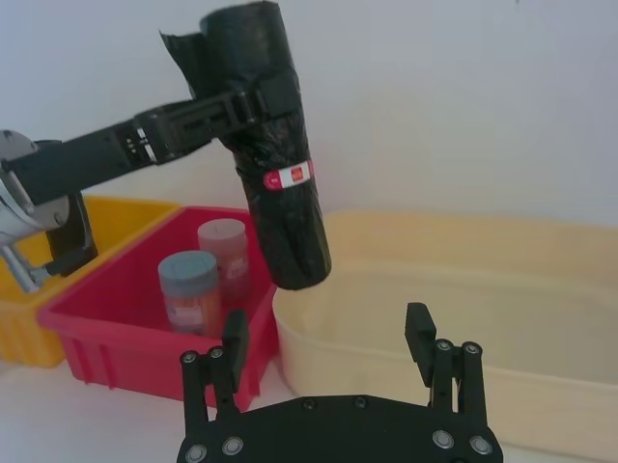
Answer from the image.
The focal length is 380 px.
### Which is closer: the surface at x=603, y=359, the surface at x=500, y=413?
A. the surface at x=500, y=413
B. the surface at x=603, y=359
A.

### Which is nearer to the camera, would you say: the surface at x=324, y=389 or the surface at x=235, y=285?
A. the surface at x=235, y=285
B. the surface at x=324, y=389
B.

### closer to camera: the surface at x=374, y=443 or the surface at x=426, y=184?
A. the surface at x=374, y=443
B. the surface at x=426, y=184
A.

